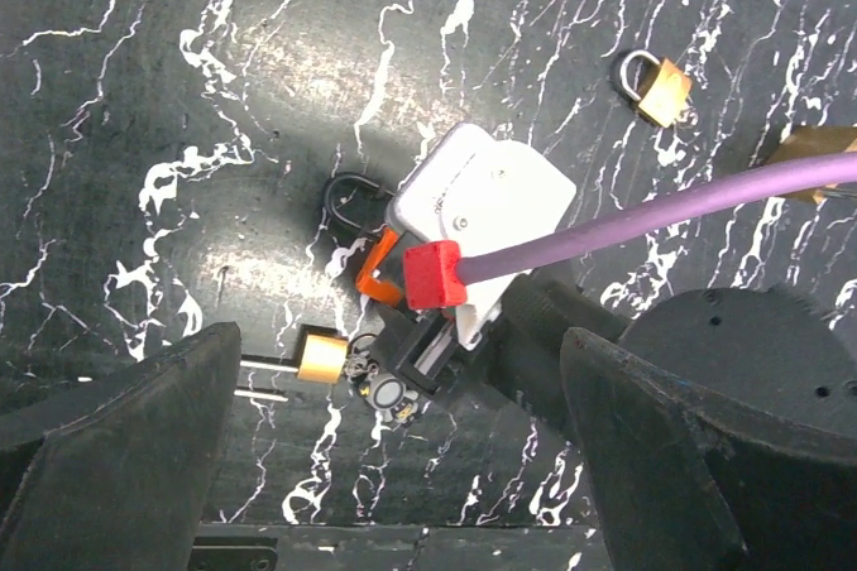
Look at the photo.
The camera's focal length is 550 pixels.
### How wide is the brass padlock near (659, 97), for grasping purposes?
3.6 cm

### Where along the depth axis is the gold lock near (812, 140), counting from the camera?
42.0 cm

